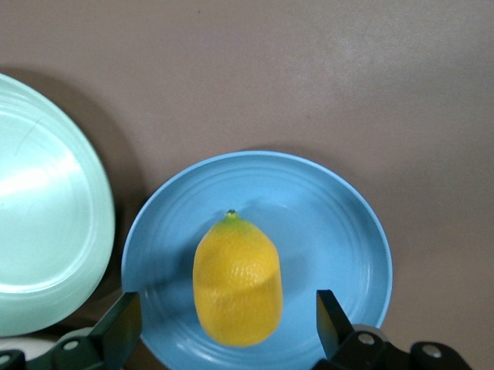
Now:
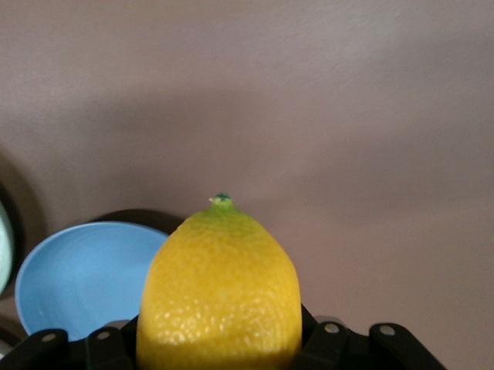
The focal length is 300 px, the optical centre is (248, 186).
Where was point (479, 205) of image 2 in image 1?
out of view
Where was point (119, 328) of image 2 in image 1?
on the gripper
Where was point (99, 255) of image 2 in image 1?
[217, 213]
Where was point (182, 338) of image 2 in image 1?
moved
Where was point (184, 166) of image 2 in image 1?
[315, 75]
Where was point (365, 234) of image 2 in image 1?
out of view
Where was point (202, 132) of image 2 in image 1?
[334, 26]
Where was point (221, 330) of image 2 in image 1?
moved
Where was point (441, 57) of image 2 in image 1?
out of view
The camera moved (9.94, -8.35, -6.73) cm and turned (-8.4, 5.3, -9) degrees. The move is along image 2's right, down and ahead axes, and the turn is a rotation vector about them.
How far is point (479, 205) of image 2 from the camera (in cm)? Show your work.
Same point in image 1: out of view, so can't triangulate
Depth by eye ≈ 28.8 cm
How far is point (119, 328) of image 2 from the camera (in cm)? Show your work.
Same point in image 1: it moves with the camera, so can't triangulate
Depth by eye ≈ 11.3 cm
